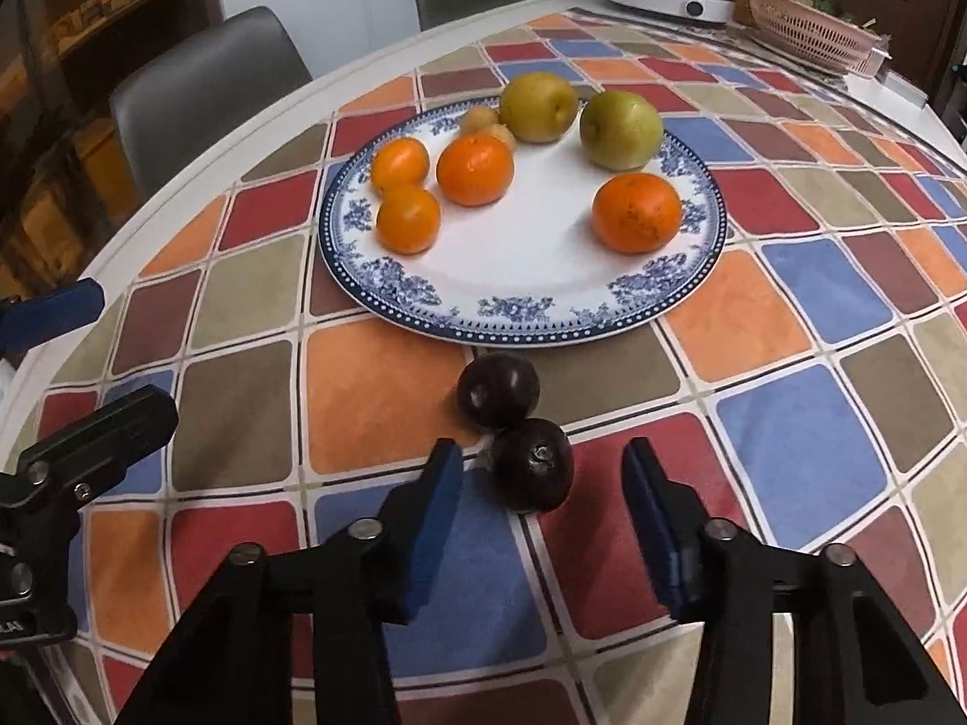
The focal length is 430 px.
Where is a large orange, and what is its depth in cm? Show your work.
Pixel: (637, 209)
Opposite edges: (591, 213), (681, 213)
Size in pixels = 681 - 591 = 90 px
Real size: about 4.0 cm
Depth = focal length * real size / size in pixels = 430 * 4.0 / 90 = 19.1 cm
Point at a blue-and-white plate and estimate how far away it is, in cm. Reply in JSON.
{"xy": [518, 272], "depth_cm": 18.9}
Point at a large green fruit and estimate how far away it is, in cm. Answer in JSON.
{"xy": [622, 125], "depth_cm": 20.8}
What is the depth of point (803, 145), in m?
0.30
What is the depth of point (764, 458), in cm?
14.2
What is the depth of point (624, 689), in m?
0.10
